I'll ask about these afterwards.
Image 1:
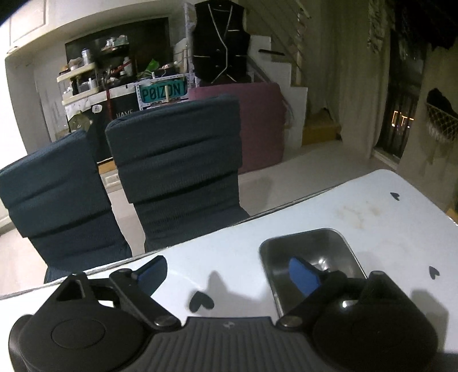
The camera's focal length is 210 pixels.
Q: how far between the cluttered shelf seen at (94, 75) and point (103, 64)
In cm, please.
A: 10.4
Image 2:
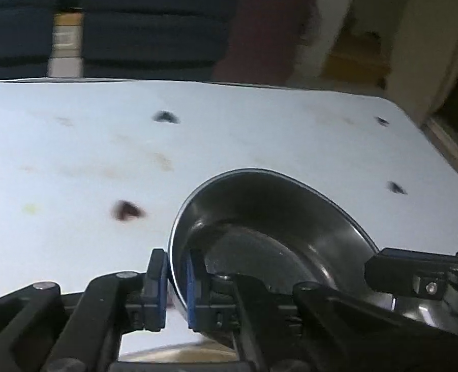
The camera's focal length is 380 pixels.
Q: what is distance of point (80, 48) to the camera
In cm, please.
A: 76.8
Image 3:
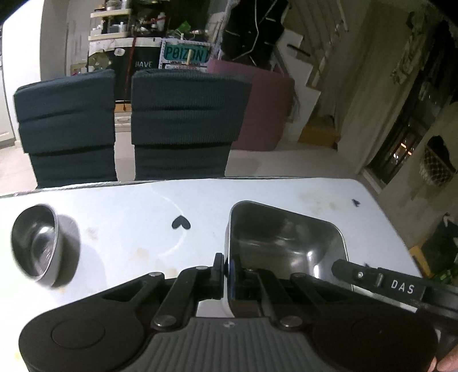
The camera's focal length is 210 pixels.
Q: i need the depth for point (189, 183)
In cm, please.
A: 35.6
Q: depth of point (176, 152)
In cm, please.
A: 70.4
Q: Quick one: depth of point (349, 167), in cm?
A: 225.0
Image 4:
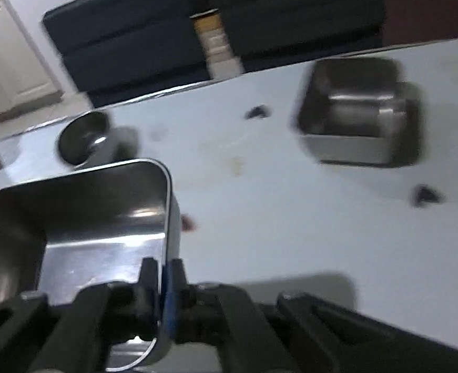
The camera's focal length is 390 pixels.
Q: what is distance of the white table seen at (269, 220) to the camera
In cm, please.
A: 35.6
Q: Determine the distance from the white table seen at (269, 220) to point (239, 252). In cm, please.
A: 4.1
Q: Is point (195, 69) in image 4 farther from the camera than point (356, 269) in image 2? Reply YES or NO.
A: YES
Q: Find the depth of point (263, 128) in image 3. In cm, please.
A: 173.7
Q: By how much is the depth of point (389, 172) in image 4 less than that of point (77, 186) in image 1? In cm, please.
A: 12.7
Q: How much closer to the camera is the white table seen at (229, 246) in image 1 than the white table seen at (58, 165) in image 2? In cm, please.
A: 9.3
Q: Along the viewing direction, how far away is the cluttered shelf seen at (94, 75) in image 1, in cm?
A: 111.4
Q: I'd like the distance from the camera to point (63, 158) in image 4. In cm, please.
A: 47.8
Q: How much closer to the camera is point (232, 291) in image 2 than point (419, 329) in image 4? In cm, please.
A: 15.1
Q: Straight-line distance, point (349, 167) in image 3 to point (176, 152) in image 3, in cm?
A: 228.0
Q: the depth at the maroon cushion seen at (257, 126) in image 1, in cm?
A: 156.7
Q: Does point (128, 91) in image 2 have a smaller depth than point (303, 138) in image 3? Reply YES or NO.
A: YES
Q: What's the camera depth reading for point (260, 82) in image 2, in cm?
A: 210.3
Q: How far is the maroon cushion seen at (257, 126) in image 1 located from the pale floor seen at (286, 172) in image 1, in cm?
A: 46.2
